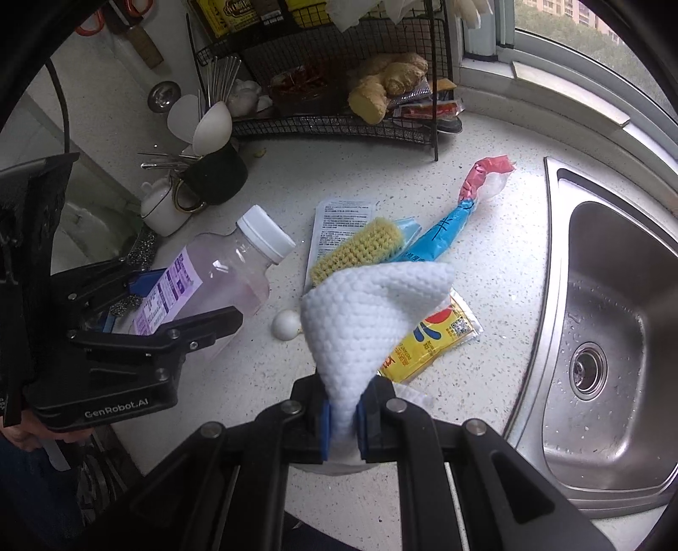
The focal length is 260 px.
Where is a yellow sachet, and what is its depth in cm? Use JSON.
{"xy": [432, 339], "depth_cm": 19.6}
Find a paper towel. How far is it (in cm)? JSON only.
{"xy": [368, 313], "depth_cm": 9.4}
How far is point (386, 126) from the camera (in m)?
0.278
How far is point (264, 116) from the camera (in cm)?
32.4
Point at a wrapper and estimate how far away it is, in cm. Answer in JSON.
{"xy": [461, 211], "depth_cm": 21.8}
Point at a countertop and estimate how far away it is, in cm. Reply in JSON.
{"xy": [508, 263], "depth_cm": 21.2}
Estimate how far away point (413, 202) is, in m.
0.258
